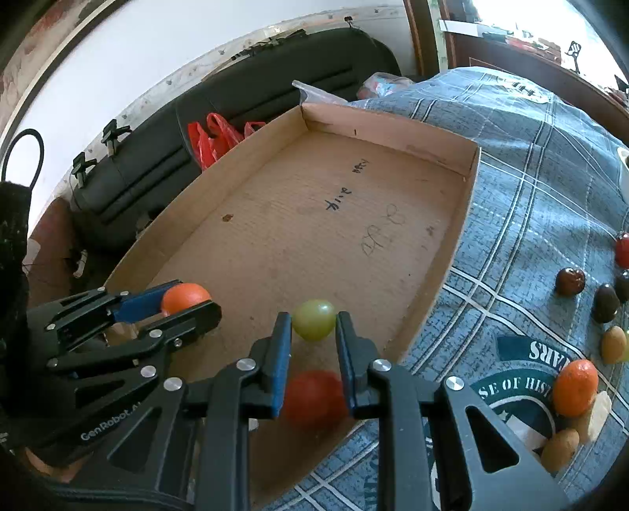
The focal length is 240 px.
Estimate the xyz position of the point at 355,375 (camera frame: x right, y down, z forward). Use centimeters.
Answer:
(1.5, 3.8, 7.3)

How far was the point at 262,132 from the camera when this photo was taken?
0.748ft

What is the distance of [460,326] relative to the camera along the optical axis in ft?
0.395

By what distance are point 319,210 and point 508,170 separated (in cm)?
19.9

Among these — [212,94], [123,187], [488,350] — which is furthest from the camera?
[123,187]

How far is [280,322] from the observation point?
0.361 ft

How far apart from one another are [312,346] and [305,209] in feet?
0.357

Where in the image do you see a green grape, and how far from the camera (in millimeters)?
(315, 324), 116 millimeters

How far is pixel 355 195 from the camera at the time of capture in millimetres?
192

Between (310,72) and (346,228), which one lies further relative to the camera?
(310,72)

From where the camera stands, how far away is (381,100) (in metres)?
0.276

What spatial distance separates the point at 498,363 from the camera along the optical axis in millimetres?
99

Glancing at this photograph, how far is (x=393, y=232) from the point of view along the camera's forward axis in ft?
0.541

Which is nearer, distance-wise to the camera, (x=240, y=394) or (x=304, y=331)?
(x=240, y=394)

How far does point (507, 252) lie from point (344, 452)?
0.554 ft

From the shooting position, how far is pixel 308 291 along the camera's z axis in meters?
0.155

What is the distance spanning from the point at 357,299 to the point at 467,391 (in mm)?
92

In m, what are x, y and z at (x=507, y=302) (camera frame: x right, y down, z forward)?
(0.126, 0.028, 0.116)

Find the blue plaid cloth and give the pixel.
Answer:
(523, 204)
